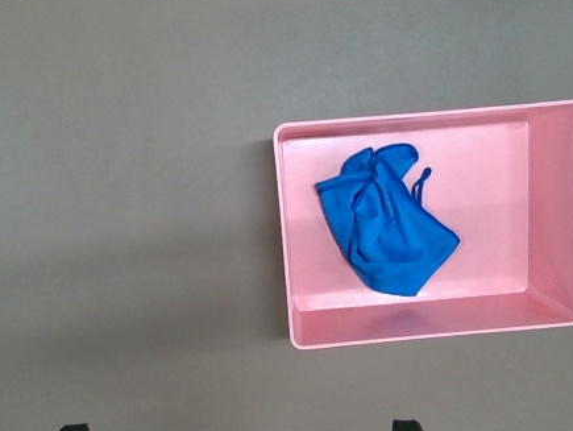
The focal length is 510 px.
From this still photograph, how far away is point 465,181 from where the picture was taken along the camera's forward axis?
633mm

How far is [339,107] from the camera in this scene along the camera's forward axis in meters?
0.618

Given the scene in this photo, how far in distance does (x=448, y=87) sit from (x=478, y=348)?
1.097 ft

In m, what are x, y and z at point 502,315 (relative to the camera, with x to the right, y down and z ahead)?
(0.253, 0.118, 0.594)

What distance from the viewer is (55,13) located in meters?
0.593

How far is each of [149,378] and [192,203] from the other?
23.9 centimetres

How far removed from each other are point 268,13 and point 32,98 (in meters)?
0.295

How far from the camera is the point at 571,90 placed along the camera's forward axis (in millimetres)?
625

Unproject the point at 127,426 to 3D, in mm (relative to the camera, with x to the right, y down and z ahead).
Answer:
(-213, 282, 659)

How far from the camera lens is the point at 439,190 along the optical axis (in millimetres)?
633

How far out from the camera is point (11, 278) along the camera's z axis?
0.629 metres

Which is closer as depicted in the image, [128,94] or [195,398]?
[128,94]

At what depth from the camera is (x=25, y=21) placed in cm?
59.3

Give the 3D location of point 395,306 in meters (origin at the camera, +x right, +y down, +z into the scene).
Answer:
(0.138, 0.116, 0.643)

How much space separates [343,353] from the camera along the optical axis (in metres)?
0.657

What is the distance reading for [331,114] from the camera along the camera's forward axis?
2.030ft

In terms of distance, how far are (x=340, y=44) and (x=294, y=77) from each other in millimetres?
65

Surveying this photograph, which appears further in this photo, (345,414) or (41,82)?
(345,414)

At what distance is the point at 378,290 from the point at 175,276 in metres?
0.254

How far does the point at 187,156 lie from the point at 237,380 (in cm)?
29.5

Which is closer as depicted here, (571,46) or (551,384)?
(571,46)
